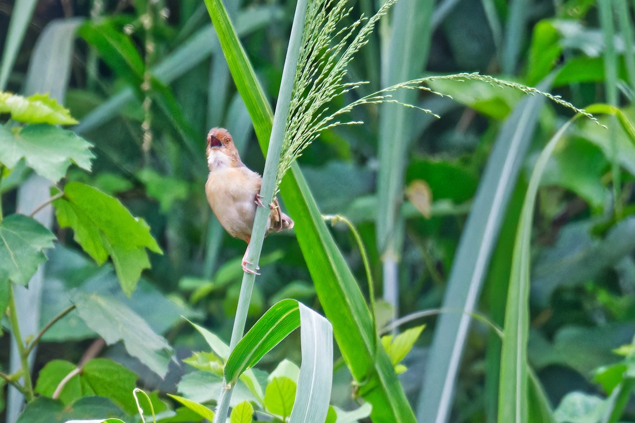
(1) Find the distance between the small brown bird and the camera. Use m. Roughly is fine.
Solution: 0.62 m
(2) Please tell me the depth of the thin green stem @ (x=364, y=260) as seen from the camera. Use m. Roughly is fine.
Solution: 0.60 m
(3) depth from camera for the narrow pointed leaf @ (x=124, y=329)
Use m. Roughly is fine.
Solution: 0.62 m
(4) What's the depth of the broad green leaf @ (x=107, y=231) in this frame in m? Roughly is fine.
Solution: 0.63 m
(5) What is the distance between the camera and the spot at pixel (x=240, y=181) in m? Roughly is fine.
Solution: 0.63 m
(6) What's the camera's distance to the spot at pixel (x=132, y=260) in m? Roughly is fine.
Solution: 0.64 m
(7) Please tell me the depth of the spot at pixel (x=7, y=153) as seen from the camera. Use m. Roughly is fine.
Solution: 0.59 m
